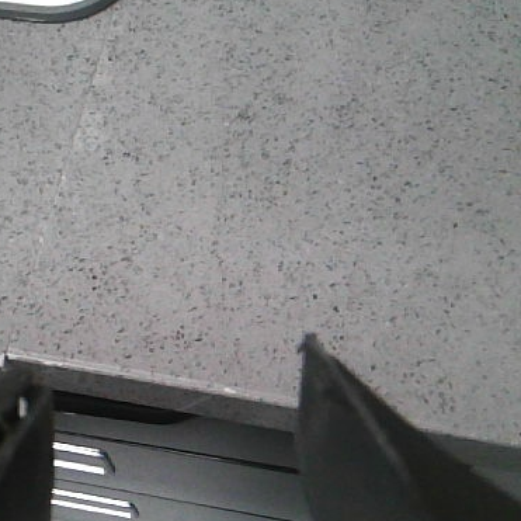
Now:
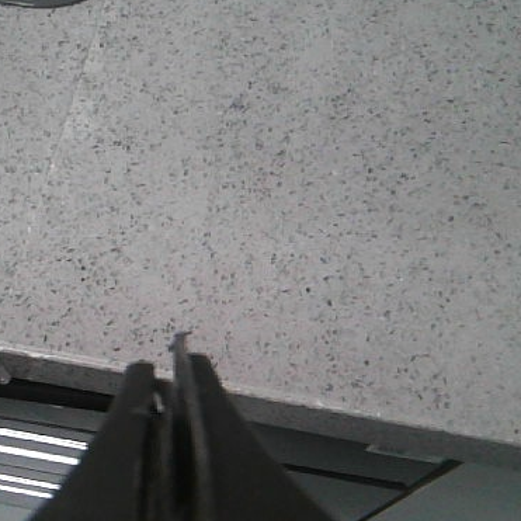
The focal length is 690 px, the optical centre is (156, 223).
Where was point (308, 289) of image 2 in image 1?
[315, 296]
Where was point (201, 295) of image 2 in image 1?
[210, 303]
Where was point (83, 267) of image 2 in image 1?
[94, 276]
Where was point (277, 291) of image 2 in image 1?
[284, 298]
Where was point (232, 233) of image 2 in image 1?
[239, 242]
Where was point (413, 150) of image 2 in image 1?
[417, 158]
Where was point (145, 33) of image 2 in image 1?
[152, 46]
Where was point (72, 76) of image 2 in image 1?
[81, 90]
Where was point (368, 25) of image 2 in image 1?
[371, 36]
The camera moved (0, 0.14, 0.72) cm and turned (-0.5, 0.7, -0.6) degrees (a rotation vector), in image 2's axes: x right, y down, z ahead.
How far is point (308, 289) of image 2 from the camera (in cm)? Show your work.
Same point in image 1: (315, 296)
Lens distortion: small
With the camera's turn undone = (315, 296) rotated by (0.5, -0.7, 0.6) degrees = (305, 291)
Parallax in x = 305 − 308 = -3 px, too small to triangulate
Depth by eye ≈ 29.4 cm
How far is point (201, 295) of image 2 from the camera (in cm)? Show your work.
Same point in image 1: (210, 303)
Lens distortion: small
With the camera's turn undone = (210, 303) rotated by (0.5, -0.7, 0.6) degrees = (201, 297)
Parallax in y = 297 − 295 = 2 px, too small to triangulate
Depth by eye ≈ 29.5 cm
